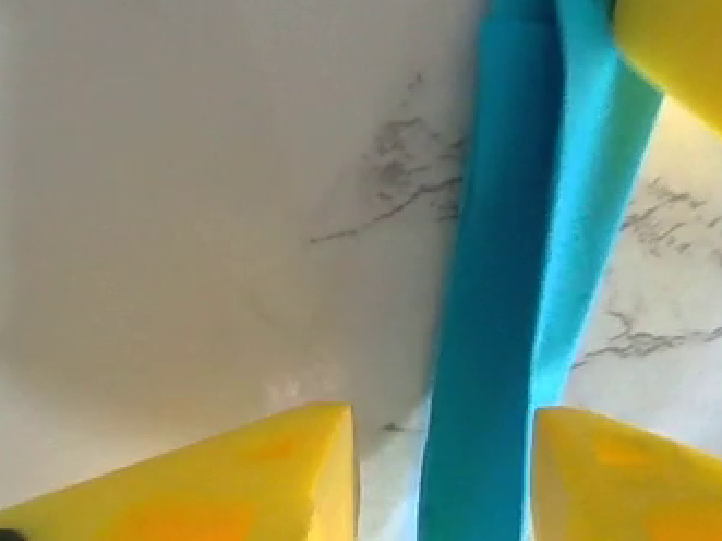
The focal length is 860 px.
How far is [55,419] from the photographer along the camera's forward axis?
8.8 cm

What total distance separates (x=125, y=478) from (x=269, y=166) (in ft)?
0.113

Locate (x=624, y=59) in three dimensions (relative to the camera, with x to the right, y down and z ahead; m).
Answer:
(0.036, -0.029, 0.111)

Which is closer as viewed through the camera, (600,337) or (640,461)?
(640,461)

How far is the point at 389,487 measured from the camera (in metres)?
0.115

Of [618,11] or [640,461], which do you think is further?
[618,11]

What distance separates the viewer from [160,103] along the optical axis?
0.276 feet

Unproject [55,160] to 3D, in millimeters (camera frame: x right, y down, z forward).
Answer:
(-28, -10, 81)

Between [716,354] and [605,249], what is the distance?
0.146 feet

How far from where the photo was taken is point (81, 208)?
0.273ft

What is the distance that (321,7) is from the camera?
90 mm

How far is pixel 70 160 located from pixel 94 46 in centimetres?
1.1

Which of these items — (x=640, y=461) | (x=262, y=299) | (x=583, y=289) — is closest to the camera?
(x=640, y=461)

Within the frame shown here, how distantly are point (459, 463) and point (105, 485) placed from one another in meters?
0.055

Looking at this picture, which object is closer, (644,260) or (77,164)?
(77,164)

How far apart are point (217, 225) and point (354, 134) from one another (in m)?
0.019

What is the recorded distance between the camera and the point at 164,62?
0.083 m

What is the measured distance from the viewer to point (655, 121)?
0.406 feet

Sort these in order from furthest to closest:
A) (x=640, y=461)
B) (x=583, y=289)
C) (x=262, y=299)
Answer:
(x=583, y=289), (x=262, y=299), (x=640, y=461)

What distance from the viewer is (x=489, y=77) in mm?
104

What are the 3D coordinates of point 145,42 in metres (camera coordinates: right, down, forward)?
(-0.020, -0.022, 0.082)

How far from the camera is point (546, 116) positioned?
0.108 metres
